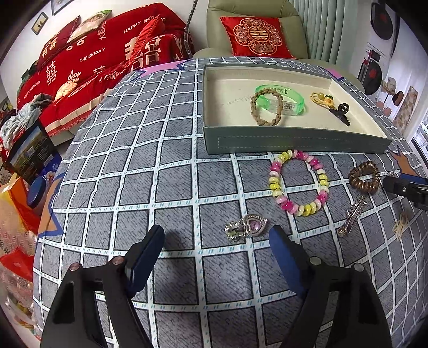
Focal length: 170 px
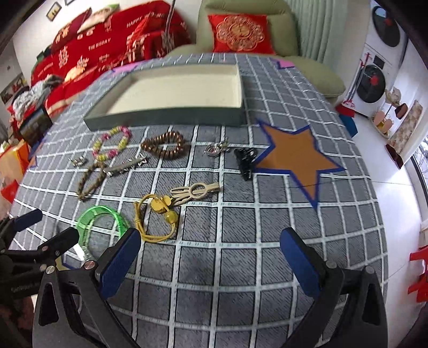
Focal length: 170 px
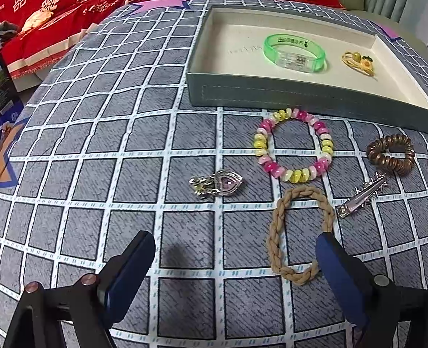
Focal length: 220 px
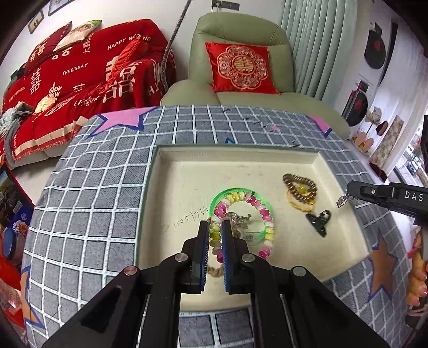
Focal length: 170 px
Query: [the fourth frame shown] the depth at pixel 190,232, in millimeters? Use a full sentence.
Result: Seen from the camera, pixel 190,232 lies at a depth of 183 mm.
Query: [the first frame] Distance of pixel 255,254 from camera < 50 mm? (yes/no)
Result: No
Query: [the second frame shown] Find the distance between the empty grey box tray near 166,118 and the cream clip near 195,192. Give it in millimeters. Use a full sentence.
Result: The Euclidean distance from the empty grey box tray near 166,118 to the cream clip near 195,192 measures 128 mm.
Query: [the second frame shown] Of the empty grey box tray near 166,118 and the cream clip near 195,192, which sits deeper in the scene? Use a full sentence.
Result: Seen from the camera, of the empty grey box tray near 166,118 and the cream clip near 195,192 the further one is the empty grey box tray.
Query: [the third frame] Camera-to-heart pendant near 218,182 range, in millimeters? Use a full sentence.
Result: The camera is separated from the heart pendant near 218,182 by 149 mm.
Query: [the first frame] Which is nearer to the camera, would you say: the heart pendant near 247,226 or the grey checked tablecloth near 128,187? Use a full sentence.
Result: Of the two, the heart pendant near 247,226 and the grey checked tablecloth near 128,187, the one nearest the camera is the heart pendant.
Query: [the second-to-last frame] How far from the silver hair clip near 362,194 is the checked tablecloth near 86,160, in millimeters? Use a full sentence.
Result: Measured in 3D, the distance from the checked tablecloth near 86,160 to the silver hair clip near 362,194 is 218 mm.
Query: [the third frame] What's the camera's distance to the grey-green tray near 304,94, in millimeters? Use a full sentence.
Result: The camera depth at the grey-green tray near 304,94 is 168 mm.
